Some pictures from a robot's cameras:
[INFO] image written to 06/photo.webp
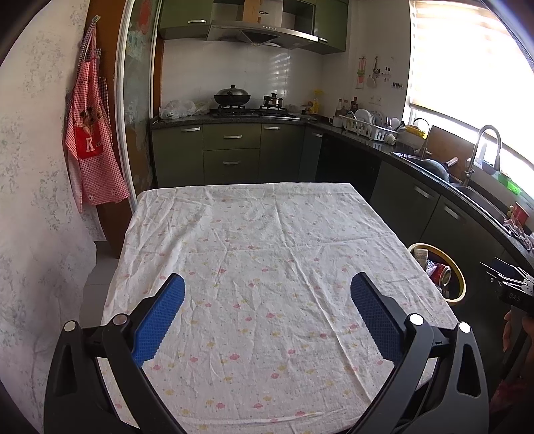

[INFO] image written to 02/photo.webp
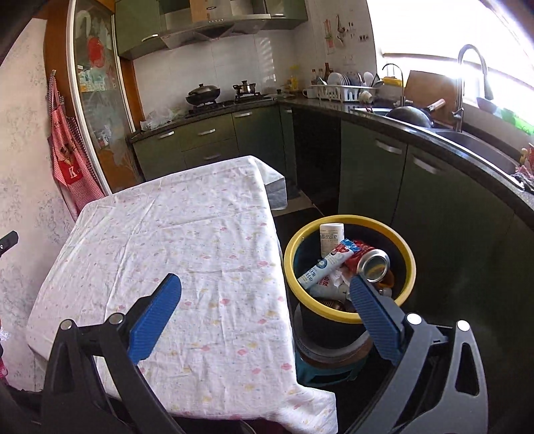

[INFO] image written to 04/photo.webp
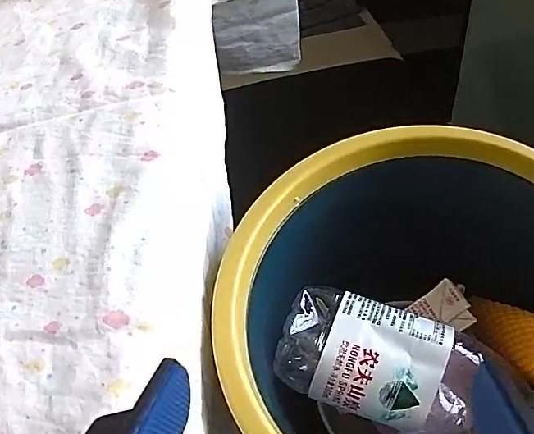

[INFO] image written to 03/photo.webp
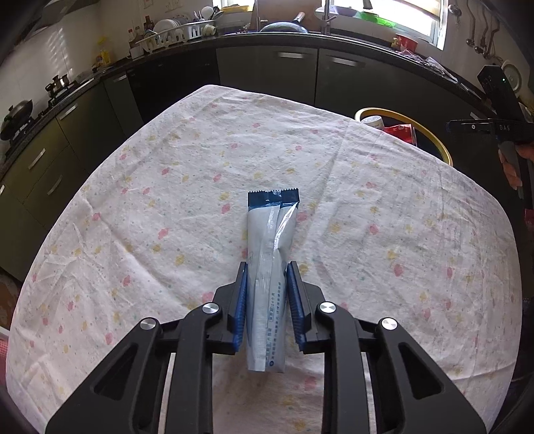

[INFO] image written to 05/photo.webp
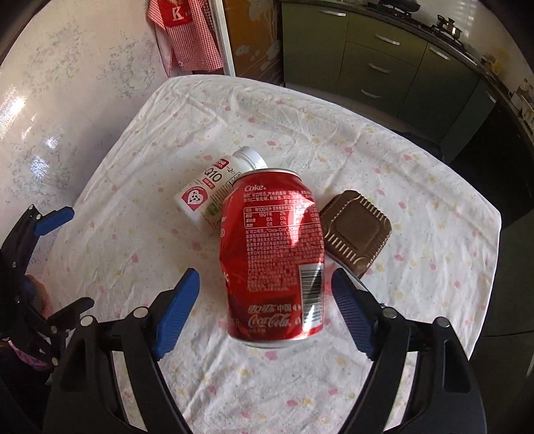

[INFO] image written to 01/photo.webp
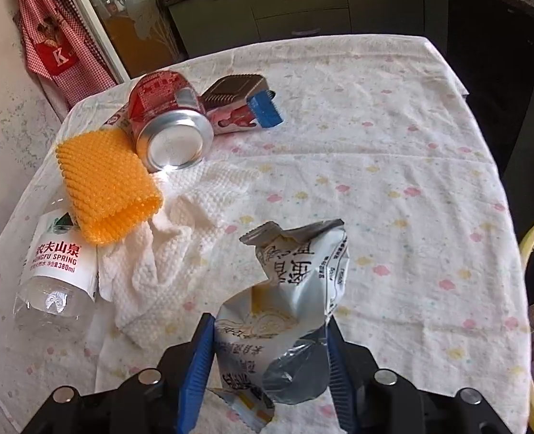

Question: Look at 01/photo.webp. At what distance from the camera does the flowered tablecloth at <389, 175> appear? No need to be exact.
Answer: About 199 mm

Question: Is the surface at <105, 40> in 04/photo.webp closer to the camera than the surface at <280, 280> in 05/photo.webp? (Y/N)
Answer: N

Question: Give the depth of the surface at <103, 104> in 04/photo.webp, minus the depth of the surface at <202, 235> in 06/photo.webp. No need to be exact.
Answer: -115 mm

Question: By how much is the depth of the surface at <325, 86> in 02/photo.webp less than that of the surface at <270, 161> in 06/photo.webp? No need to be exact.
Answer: 538 mm

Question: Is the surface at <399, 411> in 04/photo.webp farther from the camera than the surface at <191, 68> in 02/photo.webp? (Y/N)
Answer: N

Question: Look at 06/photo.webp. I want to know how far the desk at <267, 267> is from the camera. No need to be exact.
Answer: About 331 mm

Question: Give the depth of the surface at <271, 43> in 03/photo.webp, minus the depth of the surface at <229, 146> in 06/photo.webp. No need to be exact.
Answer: -998 mm

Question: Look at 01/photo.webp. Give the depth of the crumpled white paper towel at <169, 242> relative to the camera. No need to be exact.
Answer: About 193 mm

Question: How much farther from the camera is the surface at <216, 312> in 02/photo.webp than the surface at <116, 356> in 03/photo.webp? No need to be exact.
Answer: 175 mm

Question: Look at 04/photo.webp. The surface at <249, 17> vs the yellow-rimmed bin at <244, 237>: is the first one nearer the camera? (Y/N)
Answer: N

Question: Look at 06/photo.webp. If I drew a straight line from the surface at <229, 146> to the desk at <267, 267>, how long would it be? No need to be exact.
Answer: About 1383 mm

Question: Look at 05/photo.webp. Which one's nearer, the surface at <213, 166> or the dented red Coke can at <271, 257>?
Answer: The dented red Coke can at <271, 257>

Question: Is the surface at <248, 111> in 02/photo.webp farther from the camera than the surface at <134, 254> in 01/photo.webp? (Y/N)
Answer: Y

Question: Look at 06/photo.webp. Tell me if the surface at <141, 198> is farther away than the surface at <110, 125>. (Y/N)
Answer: N

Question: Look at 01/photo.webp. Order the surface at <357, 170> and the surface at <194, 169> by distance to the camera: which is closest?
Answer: The surface at <357, 170>

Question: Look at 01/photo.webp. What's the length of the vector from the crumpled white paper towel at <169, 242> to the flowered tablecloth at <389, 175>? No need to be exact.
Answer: About 162 mm

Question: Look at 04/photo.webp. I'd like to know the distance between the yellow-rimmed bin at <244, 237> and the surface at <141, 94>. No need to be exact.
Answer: About 97 mm

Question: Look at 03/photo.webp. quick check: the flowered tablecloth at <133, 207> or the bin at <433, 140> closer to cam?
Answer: The flowered tablecloth

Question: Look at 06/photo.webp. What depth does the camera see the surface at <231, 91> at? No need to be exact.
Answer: About 1403 mm

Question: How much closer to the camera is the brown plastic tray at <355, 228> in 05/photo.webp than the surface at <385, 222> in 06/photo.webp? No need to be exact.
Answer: 834 mm

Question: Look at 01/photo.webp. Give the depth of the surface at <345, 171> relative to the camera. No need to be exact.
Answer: About 210 mm

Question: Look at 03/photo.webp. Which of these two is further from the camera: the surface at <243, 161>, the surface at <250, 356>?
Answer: The surface at <243, 161>

